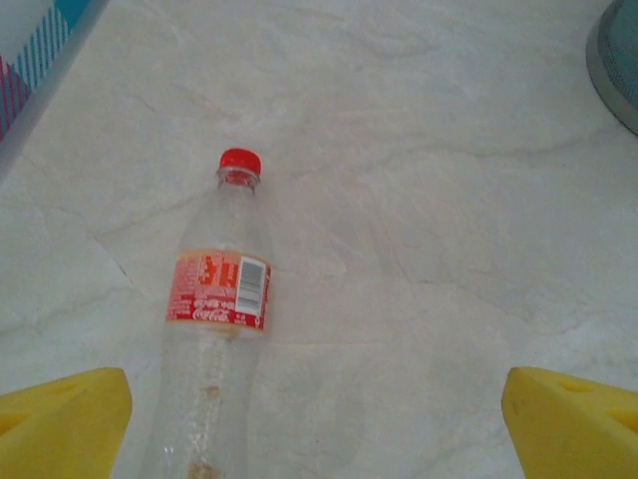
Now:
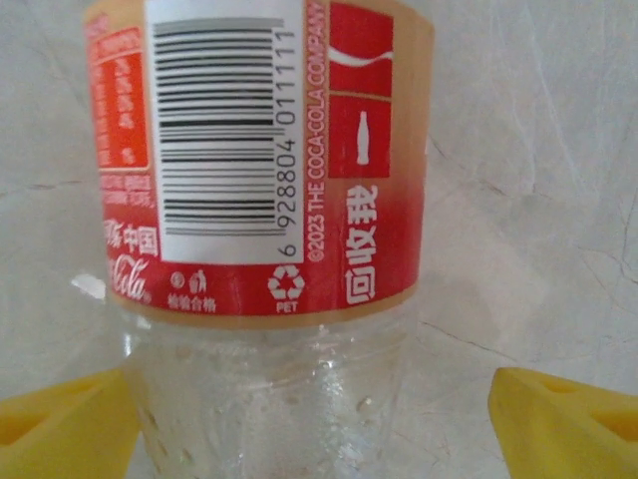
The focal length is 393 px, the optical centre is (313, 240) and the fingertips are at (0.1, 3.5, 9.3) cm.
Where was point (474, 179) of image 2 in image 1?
[319, 276]
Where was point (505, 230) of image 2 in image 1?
[344, 288]
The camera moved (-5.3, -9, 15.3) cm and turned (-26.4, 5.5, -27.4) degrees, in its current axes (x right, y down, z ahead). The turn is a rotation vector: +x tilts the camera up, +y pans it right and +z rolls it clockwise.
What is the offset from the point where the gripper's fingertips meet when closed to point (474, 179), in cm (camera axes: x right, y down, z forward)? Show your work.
Match in image 1: (319, 276)
Lens distortion: small
Corrected for the turn = (319, 276) rotated by (26.4, -5.5, 27.4) degrees = (308, 84)
Shift in x = 308 - 474 = -166 px
Pixels from centre = 308 - 313 = -5 px
Depth = (focal length * move right - pixels from centre * move ahead) / shift = (393 * (-5.3) - (-5) * 15.3) / (-166) = (-2082.9 - (-76.5)) / (-166) = -2006.4 / (-166) = 12.1 cm
Right of the camera = (x - centre x) * depth / focal length = (474 - 313) * 12.1 / 393 = 5.0 cm
Down from the camera = (y - centre y) * depth / focal length = (179 - 240) * 12.1 / 393 = -1.9 cm
Offset = (right, down, depth) - fingertips = (5.0, -1.9, 12.1) - (0.1, 3.5, 9.3) = (4.9, -5.4, 2.8) cm
Between the fingers? no
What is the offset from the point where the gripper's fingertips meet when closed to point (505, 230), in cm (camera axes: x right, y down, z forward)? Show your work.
Match in image 1: (344, 288)
Lens distortion: small
Corrected for the turn = (344, 288) rotated by (26.4, -5.5, 27.4) degrees = (325, 109)
Shift in x = 325 - 505 = -180 px
Pixels from centre = 325 - 313 = 12 px
Depth = (focal length * move right - pixels from centre * move ahead) / shift = (393 * (-5.3) - 12 * 15.3) / (-180) = (-2082.9 - 183.6) / (-180) = -2266.5 / (-180) = 12.6 cm
Right of the camera = (x - centre x) * depth / focal length = (505 - 313) * 12.6 / 393 = 6.2 cm
Down from the camera = (y - centre y) * depth / focal length = (230 - 240) * 12.6 / 393 = -0.3 cm
Offset = (right, down, depth) - fingertips = (6.2, -0.3, 12.6) - (0.1, 3.5, 9.3) = (6.1, -3.8, 3.3) cm
Between the fingers? no
